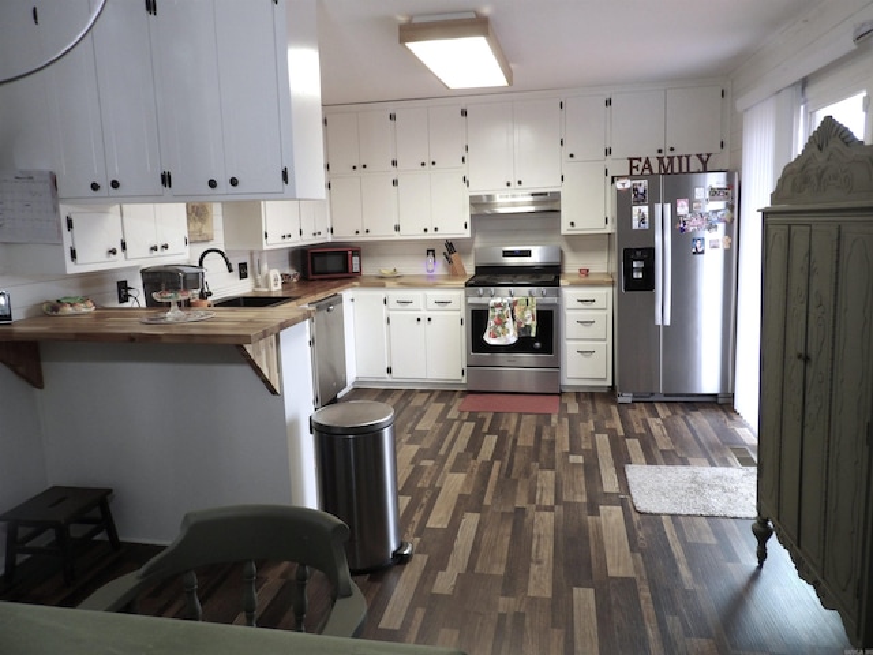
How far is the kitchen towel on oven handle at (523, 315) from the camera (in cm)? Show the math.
Edges: (524, 297), (525, 337)
Real span ≈ 31.5 cm
Span in pixels = √((525 - 524)² + (337 - 297)²) = 40 px
Focal length ≈ 680 px
Depth = focal length × real span / span in pixels = 680 × 31.5 / 40 = 535.5 cm
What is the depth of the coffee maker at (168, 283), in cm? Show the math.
Edges: (142, 287), (204, 279)
Real span ≈ 31.1 cm
Span in pixels = √((204 - 142)² + (287 - 279)²) = 63 px
Depth = focal length × real span / span in pixels = 680 × 31.1 / 63 = 335.7 cm
